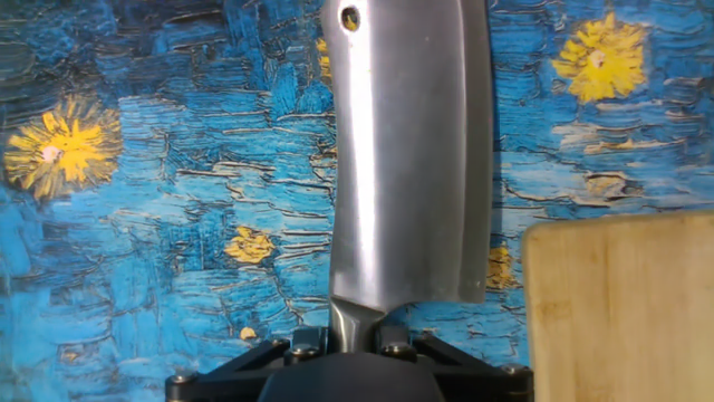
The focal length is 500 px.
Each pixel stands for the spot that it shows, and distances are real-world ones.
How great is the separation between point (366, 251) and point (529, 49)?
14.4 cm

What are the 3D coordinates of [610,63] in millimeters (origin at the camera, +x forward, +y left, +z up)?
(268, -132, 70)

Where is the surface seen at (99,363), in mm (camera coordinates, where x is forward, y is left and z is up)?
(278, 143, -92)

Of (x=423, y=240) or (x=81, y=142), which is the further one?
(x=81, y=142)

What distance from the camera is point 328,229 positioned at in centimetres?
27.4

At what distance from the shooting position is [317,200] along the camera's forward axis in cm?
27.3

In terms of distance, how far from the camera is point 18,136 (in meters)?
0.272

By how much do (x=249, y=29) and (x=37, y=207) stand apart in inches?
5.88

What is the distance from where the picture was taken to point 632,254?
0.846 feet

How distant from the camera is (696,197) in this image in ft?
0.889

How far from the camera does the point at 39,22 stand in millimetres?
268

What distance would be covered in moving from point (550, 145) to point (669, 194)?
0.227 ft

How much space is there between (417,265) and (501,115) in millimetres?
101

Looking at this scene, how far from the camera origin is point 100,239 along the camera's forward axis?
0.275 m

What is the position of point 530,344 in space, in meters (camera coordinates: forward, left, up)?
(0.268, -0.090, -0.078)

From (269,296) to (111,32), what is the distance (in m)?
0.164

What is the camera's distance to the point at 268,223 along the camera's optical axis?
0.274 m

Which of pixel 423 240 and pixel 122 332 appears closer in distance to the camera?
pixel 423 240

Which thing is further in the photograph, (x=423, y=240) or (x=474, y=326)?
(x=474, y=326)

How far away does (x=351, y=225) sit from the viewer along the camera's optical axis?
0.214 metres

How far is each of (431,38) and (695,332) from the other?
0.661ft
